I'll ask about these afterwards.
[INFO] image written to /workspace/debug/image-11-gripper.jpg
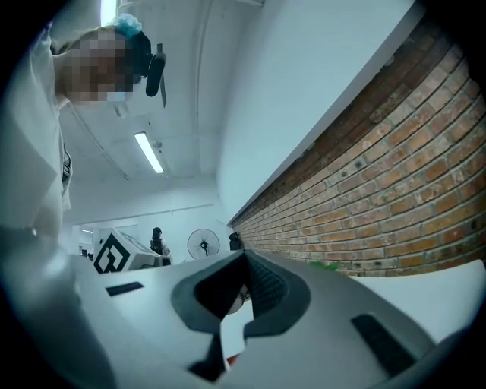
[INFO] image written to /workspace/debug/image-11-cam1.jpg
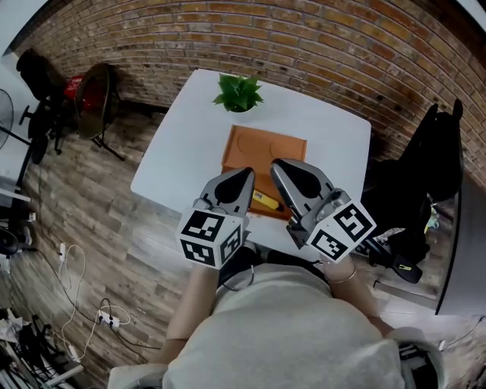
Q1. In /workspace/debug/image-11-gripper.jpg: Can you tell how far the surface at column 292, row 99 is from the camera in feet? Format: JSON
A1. {"result_ft": 1.6}

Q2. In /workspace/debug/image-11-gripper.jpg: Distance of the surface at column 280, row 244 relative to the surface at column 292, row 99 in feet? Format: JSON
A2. {"result_ft": 3.8}

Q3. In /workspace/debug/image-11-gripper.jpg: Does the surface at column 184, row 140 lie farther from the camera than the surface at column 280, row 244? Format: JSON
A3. {"result": true}

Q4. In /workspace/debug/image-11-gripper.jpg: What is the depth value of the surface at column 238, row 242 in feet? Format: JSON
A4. {"result_ft": 7.5}

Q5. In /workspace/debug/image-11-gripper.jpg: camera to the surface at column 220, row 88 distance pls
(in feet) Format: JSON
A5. {"result_ft": 4.6}

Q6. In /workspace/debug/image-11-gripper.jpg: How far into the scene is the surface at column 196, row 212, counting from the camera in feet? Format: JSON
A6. {"result_ft": 10.0}

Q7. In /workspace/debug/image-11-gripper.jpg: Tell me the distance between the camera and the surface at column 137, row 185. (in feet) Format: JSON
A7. {"result_ft": 9.2}

